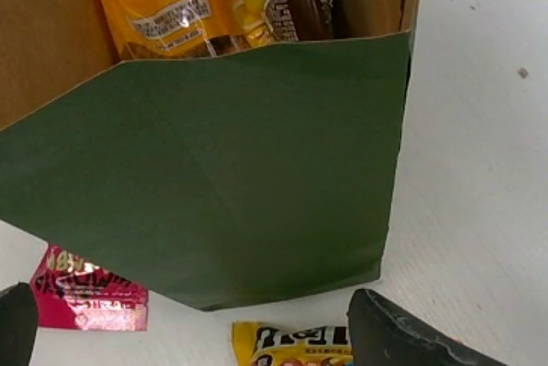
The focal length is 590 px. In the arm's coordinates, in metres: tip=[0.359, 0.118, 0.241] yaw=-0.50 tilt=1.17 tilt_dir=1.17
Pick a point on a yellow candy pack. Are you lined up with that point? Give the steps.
Yellow candy pack: at (278, 363)
Where the gripper would land if lowered straight down: (279, 357)
Error right in the image: about -0.001 m
Error up in the image: about -0.003 m
Image right, in the arm's axes = (cos(yaw), sin(yaw)) = (cos(-0.50), sin(-0.50)) = (0.878, -0.479)
Image up, in the arm's axes = (-sin(yaw), cos(yaw)) = (0.479, 0.878)
Move = error right * image right + error up * image up = -0.001 * (0.878, -0.479) + (-0.003) * (0.479, 0.878) = (-0.002, -0.002) m
Target = tip + move = (0.359, 0.118) + (-0.002, -0.002) = (0.357, 0.116) m
Length of the move = sqrt((-0.002)^2 + (-0.002)^2) = 0.003 m
Lined up (within 0.02 m)? 0.003 < 0.02, so yes
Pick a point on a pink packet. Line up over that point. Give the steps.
Pink packet: at (80, 295)
Where the gripper would land if lowered straight down: (279, 357)
Error right in the image: about -0.137 m
Error up in the image: about 0.045 m
Image right, in the arm's axes = (cos(yaw), sin(yaw)) = (cos(-0.50), sin(-0.50)) = (0.878, -0.479)
Image up, in the arm's axes = (-sin(yaw), cos(yaw)) = (0.479, 0.878)
Move = error right * image right + error up * image up = -0.137 * (0.878, -0.479) + 0.045 * (0.479, 0.878) = (-0.099, 0.105) m
Target = tip + move = (0.359, 0.118) + (-0.099, 0.105) = (0.260, 0.223) m
Length of the move = sqrt((-0.099)^2 + 0.105^2) = 0.144 m
Already lined up (within 0.02 m)? 0.144 >= 0.02, so no
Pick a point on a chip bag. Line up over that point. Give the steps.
Chip bag: at (177, 0)
Where the gripper would land if lowered straight down: (279, 357)
Error right in the image: about -0.040 m
Error up in the image: about 0.176 m
Image right, in the arm's axes = (cos(yaw), sin(yaw)) = (cos(-0.50), sin(-0.50)) = (0.878, -0.479)
Image up, in the arm's axes = (-sin(yaw), cos(yaw)) = (0.479, 0.878)
Move = error right * image right + error up * image up = -0.040 * (0.878, -0.479) + 0.176 * (0.479, 0.878) = (0.049, 0.174) m
Target = tip + move = (0.359, 0.118) + (0.049, 0.174) = (0.408, 0.292) m
Length of the move = sqrt(0.049^2 + 0.174^2) = 0.181 m
Already lined up (within 0.02 m)? 0.181 >= 0.02, so no
